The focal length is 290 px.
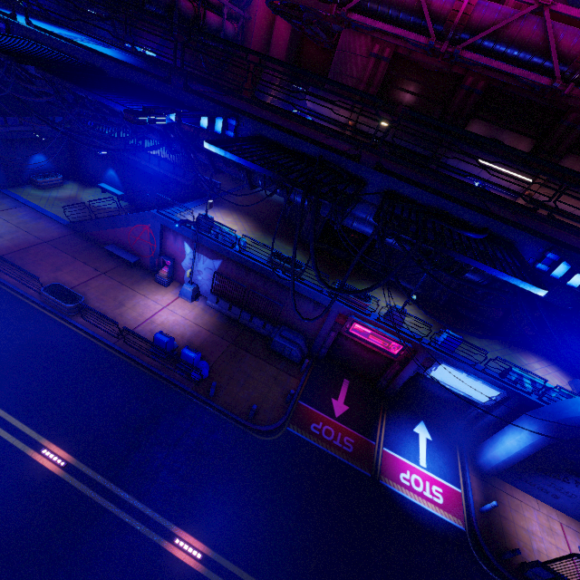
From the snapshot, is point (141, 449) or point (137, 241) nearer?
point (141, 449)

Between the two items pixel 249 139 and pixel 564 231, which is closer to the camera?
pixel 249 139

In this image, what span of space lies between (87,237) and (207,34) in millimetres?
20263

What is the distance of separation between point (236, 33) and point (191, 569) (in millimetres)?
32206

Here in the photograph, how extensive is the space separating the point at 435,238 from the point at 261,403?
13139mm

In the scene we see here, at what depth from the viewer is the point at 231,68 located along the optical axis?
25188 millimetres

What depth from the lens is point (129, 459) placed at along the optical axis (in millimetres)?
11906

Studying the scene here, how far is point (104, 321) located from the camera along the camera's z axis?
15.5m

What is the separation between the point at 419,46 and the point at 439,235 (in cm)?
1111

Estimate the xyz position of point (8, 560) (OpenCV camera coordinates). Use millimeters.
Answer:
(-8710, 8373, 8977)

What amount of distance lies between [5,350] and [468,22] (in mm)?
24739

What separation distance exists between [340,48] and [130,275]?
19345 millimetres

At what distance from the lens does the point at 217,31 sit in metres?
20.8

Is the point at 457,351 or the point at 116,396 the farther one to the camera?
the point at 457,351

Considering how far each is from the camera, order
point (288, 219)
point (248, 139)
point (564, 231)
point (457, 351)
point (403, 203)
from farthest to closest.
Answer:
point (288, 219), point (457, 351), point (564, 231), point (248, 139), point (403, 203)

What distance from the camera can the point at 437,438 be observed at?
17219mm

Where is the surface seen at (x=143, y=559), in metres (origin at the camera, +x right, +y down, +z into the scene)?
(-4.97, 9.15, 9.84)

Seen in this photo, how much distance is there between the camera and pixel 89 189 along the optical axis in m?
27.0

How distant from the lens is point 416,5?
11758 mm

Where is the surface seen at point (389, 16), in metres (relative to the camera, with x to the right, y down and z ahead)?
(4.28, -11.78, 12.50)

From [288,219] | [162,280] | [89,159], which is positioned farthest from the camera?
[89,159]

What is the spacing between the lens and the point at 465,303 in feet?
66.6

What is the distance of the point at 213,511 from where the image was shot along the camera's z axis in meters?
11.4
